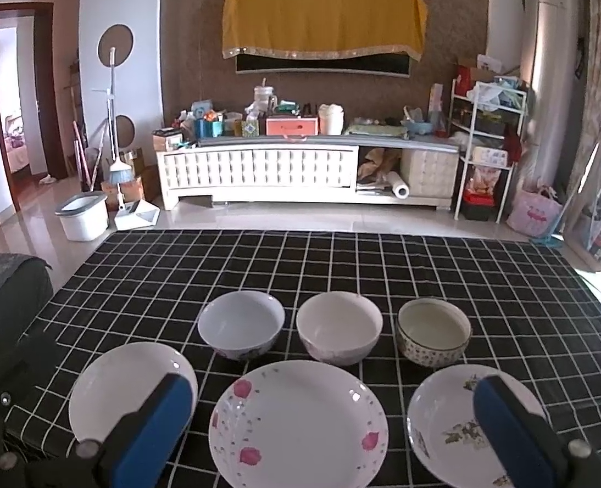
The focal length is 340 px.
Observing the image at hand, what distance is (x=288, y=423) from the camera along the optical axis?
33.6 cm

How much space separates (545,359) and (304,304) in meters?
0.382

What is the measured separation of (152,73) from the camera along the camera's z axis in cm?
188.8

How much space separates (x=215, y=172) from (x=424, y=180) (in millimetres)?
1202

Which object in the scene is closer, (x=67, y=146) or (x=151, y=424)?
(x=151, y=424)

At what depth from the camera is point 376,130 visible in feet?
5.745

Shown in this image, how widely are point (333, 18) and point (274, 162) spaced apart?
0.942m

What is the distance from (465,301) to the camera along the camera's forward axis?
0.525 metres

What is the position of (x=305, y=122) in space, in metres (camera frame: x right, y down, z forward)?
(0.018, -0.644, 1.701)

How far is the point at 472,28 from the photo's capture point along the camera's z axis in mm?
1603

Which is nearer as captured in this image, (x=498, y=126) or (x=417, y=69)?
(x=498, y=126)

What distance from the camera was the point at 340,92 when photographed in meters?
1.915

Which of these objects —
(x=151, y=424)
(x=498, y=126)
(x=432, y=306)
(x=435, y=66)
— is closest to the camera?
(x=151, y=424)

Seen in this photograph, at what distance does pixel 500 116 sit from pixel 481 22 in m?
0.723

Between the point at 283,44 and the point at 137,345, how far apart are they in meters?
1.859

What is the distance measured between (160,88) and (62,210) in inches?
39.23

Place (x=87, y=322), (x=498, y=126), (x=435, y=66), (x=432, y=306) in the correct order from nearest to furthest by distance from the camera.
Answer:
1. (x=432, y=306)
2. (x=87, y=322)
3. (x=498, y=126)
4. (x=435, y=66)

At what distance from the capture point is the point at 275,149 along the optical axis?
1769 millimetres

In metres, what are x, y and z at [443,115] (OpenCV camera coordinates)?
(0.876, -0.838, 1.876)

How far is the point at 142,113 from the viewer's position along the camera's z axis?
202.1 cm

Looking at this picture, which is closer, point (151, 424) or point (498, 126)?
point (151, 424)

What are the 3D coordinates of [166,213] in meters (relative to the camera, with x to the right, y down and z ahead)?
(-0.822, -0.201, 1.947)

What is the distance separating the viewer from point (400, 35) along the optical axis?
1640 mm
